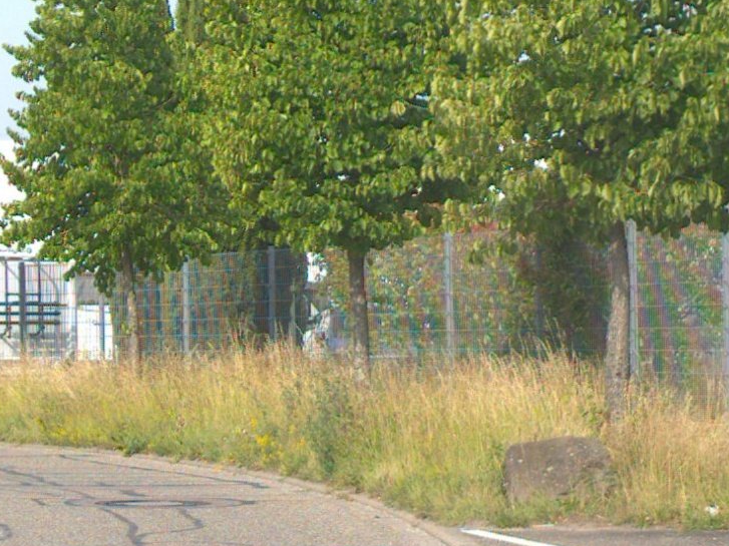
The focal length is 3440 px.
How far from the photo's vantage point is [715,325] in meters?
30.8

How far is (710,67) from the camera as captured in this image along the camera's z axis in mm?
22314

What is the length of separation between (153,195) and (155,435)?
3843mm

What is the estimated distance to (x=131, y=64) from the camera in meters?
37.4

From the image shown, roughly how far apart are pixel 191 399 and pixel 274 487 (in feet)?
25.9

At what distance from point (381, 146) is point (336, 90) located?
0.67 metres

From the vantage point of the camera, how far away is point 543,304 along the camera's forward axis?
119 ft

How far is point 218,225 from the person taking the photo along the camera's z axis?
124 feet

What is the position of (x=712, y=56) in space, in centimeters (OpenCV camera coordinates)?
(223, -138, 2230)

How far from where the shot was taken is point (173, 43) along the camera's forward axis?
38.5 meters

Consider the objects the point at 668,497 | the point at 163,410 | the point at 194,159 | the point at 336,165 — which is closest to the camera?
the point at 668,497

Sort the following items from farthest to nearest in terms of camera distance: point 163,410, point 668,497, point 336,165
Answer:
point 163,410 > point 336,165 > point 668,497

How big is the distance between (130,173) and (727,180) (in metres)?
15.4

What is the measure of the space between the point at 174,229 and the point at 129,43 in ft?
7.01

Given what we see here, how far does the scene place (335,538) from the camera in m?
21.7

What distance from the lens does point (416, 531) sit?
22174 mm

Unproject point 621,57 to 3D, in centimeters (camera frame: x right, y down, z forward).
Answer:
(163, -137, 2208)

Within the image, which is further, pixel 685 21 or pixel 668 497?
pixel 685 21

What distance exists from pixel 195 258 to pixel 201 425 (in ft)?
14.6

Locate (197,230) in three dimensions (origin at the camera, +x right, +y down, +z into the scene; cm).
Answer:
(-185, -47, 3793)

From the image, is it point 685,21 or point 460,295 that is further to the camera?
point 460,295

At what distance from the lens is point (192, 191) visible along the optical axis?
3757cm
